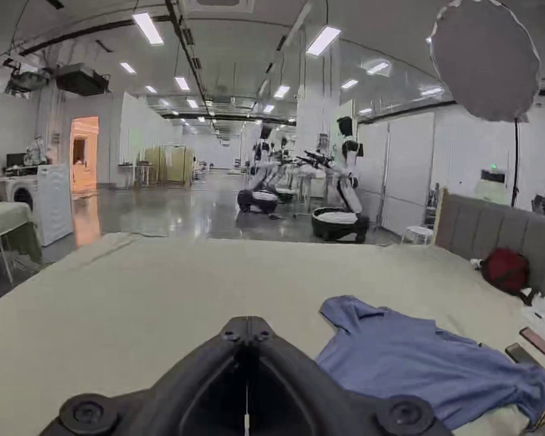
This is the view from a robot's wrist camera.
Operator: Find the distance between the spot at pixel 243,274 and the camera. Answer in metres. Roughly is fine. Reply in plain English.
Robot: About 0.8 metres.
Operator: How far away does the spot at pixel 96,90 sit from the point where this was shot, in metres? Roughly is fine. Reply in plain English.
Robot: About 4.7 metres from the camera.
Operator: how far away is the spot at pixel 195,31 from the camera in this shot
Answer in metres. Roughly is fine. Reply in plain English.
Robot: 5.1 metres, roughly.
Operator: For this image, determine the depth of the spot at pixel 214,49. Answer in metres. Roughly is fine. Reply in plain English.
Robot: It's roughly 6.2 metres from the lens.
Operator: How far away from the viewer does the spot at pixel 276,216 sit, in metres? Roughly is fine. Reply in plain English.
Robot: The spot at pixel 276,216 sits about 3.9 metres away.
